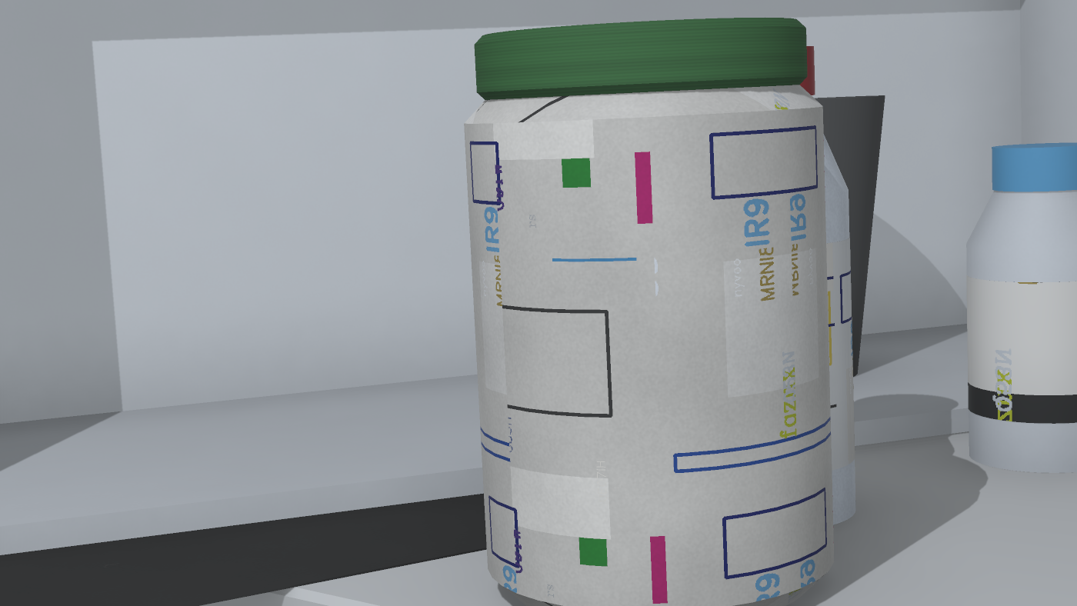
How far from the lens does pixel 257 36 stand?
601 millimetres

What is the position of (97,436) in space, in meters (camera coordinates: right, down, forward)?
(-0.154, 0.047, 0.554)

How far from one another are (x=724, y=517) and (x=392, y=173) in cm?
31.0

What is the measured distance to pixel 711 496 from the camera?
34.3 cm

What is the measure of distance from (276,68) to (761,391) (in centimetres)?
31.7

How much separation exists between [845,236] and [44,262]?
309 millimetres

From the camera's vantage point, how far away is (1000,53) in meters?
0.704

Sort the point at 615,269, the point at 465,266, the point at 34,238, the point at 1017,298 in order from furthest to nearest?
the point at 465,266, the point at 34,238, the point at 1017,298, the point at 615,269

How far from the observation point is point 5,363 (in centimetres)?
58.4

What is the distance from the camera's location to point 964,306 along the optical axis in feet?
2.335

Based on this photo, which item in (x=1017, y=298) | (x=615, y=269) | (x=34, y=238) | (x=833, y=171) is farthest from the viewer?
(x=34, y=238)

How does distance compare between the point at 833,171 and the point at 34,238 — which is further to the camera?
the point at 34,238

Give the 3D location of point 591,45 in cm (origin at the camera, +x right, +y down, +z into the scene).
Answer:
(1.1, -5.4, 33.5)

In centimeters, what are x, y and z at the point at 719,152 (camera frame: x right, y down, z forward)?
(3.8, -3.2, 33.5)

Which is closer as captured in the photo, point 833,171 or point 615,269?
point 615,269

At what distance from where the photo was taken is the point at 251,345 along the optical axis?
2.009 ft

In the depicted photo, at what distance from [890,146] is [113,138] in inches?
12.88

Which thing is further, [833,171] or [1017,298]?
[1017,298]

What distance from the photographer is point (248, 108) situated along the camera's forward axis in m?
0.602

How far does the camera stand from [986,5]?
27.51 inches

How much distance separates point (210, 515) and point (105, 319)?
0.165 m

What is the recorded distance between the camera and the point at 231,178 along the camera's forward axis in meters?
0.603

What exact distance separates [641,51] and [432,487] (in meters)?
0.186
